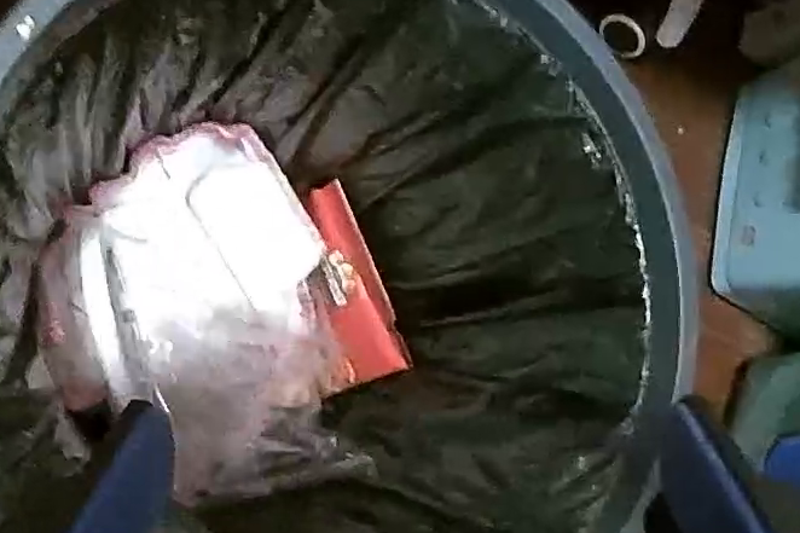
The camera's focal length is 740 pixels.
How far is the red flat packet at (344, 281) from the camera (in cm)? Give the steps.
True span ≈ 11.7 cm
Edges: (316, 188), (374, 378)
Span in the image = √((374 − 316)² + (378 − 188)²) = 199 px
Depth = focal length × true span / span in the image = 740 × 11.7 / 199 = 43.5 cm
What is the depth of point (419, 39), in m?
0.30
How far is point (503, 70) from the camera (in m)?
0.30
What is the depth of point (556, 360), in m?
0.32
